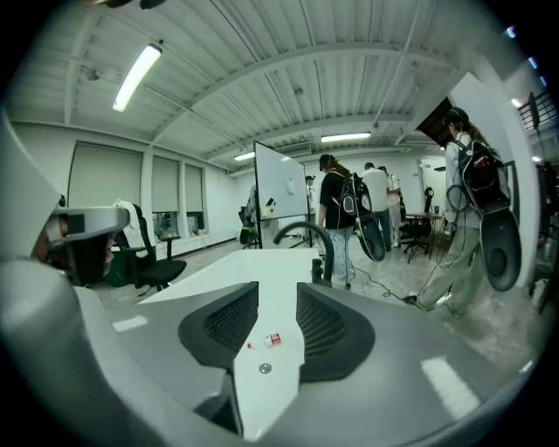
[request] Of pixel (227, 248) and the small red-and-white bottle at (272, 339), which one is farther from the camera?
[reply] Pixel (227, 248)
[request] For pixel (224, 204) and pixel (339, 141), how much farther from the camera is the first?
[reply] 109 cm
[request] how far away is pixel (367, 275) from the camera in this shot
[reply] 145 cm
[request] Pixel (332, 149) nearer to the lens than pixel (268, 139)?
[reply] No
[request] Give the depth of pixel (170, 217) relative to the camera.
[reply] 282 cm
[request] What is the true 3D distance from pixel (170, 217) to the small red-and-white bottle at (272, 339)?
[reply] 356 cm
